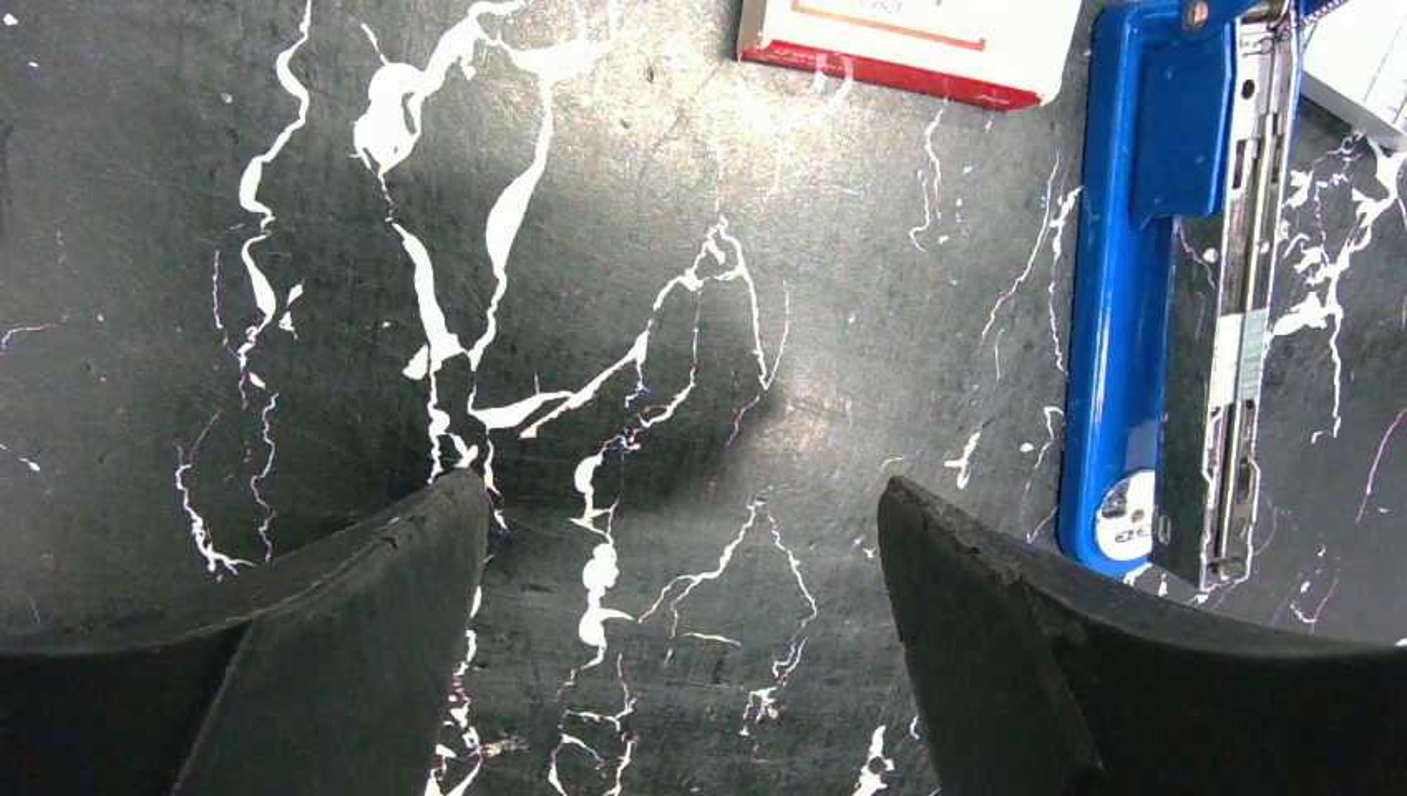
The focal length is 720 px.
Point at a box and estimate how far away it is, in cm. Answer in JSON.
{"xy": [974, 50], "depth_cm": 14.5}
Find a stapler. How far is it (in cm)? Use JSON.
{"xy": [1193, 58], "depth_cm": 15.0}
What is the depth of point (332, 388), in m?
0.150
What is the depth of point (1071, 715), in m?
0.075
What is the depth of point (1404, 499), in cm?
24.2
